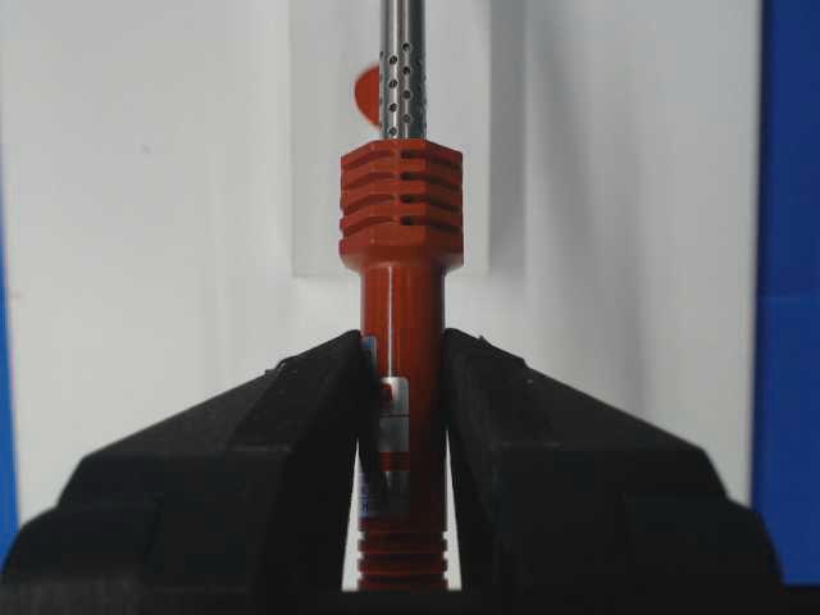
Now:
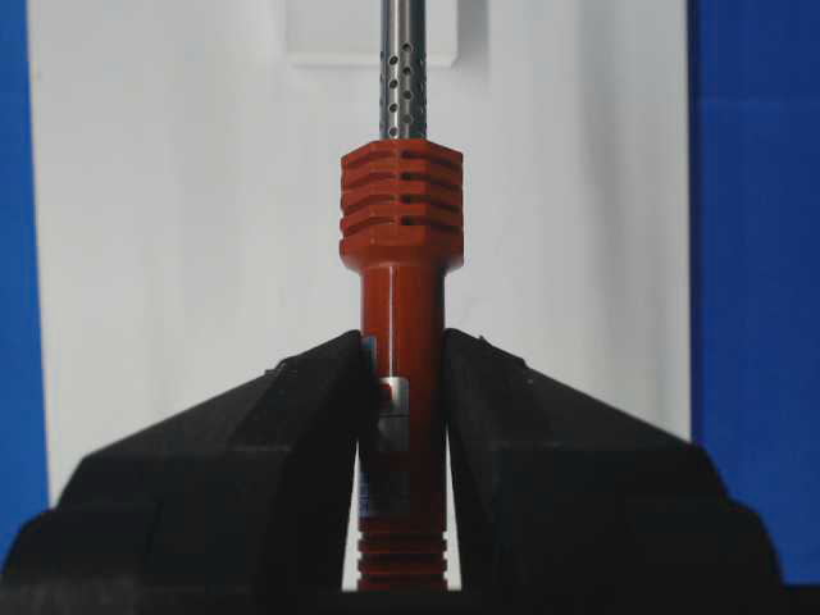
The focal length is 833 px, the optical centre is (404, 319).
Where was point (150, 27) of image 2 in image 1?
[143, 220]
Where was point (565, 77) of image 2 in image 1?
[615, 271]
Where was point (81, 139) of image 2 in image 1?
[64, 346]
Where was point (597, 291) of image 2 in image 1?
hidden
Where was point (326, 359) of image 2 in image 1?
on the gripper
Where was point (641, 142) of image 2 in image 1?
[703, 345]
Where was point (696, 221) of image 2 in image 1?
[766, 431]
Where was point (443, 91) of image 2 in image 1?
[475, 289]
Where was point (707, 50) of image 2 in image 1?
[781, 234]
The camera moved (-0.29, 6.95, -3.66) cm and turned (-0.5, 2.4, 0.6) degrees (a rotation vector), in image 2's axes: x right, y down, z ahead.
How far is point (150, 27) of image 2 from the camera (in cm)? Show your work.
Match in image 1: (143, 220)
Lens distortion: small
Without the rotation = (143, 220) rotated by (0.5, -2.4, -0.6) degrees = (103, 214)
Parallax in y = 214 - 27 = 187 px
Pixels from centre = 214 - 319 = -105 px
Depth = (focal length × move down - pixels from centre × move ahead) / parallax = (833 × 6.95 - (-105) × (-3.66)) / 187 = (5789.35 - 384.3) / 187 = 5405.05 / 187 = 28.9 cm
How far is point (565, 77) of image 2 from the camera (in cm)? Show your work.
Match in image 1: (615, 271)
Lens distortion: small
Without the rotation = (615, 271) rotated by (0.5, -2.4, -0.6) degrees = (578, 262)
Parallax in y = 262 - 77 = 185 px
Pixels from centre = 262 - 319 = -57 px
Depth = (focal length × move down - pixels from centre × move ahead) / parallax = (833 × 6.95 - (-57) × (-3.66)) / 185 = (5789.35 - 208.62) / 185 = 5580.73 / 185 = 30.2 cm
